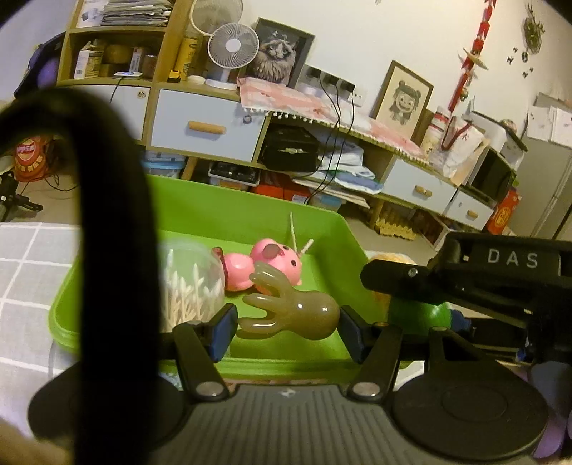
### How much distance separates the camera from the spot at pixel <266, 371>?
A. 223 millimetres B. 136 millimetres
B

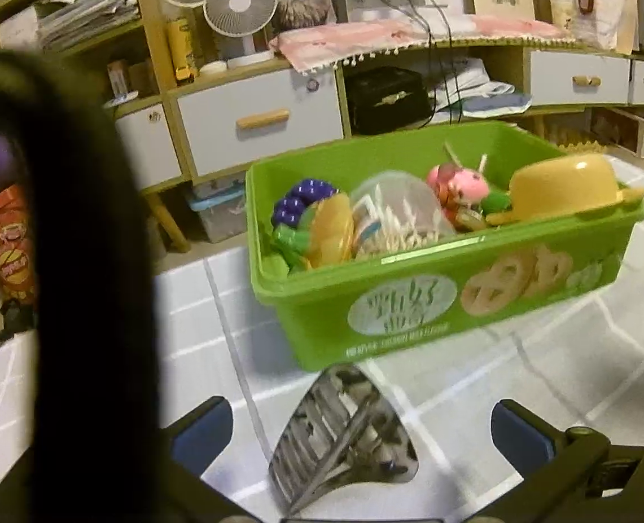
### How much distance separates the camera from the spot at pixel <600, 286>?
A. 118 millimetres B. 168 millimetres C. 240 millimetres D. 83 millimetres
C

